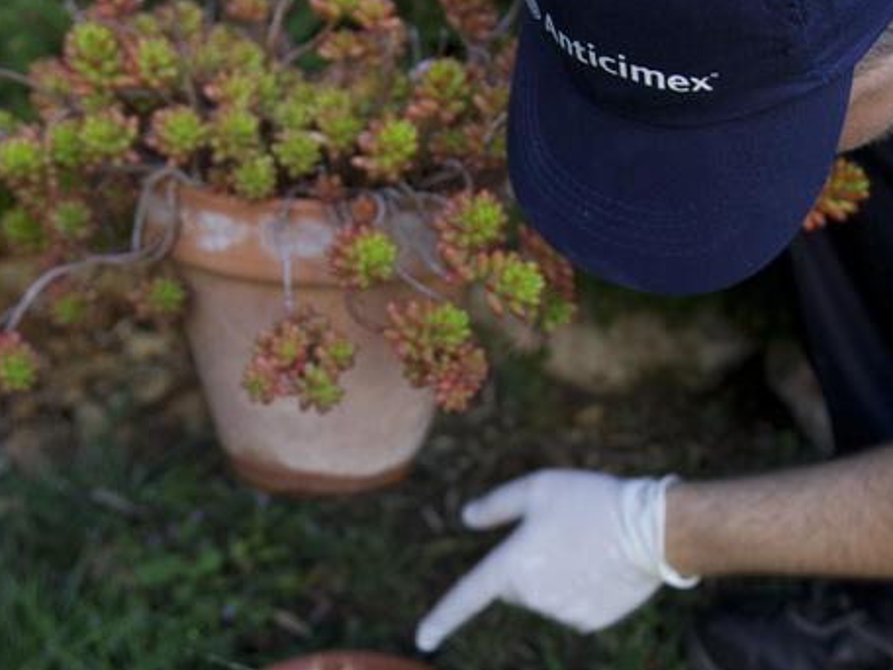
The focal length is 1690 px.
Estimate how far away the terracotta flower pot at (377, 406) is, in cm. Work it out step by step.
Endpoints: (302, 200), (302, 491)
Actual span ≈ 31.7 cm
Span in the image = 491 − 200 = 291 px
Depth = focal length × actual span / span in the image = 1690 × 31.7 / 291 = 184.1 cm
